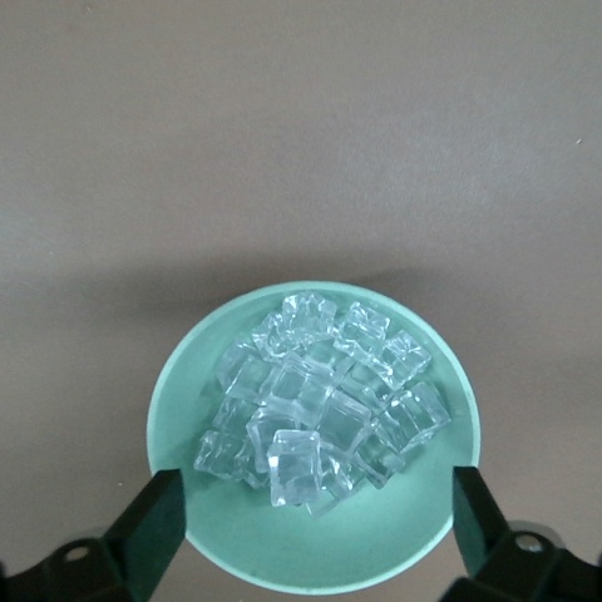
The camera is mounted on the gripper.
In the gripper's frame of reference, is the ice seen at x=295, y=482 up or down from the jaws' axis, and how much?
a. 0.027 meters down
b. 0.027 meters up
a
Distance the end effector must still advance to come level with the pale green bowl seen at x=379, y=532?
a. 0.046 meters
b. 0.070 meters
a
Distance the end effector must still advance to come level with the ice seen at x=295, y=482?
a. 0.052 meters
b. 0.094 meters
a
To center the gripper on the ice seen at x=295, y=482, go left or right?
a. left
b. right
a
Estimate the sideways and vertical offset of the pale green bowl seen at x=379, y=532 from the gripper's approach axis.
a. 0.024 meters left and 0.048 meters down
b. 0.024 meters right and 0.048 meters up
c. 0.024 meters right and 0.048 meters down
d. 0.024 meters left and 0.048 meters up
c
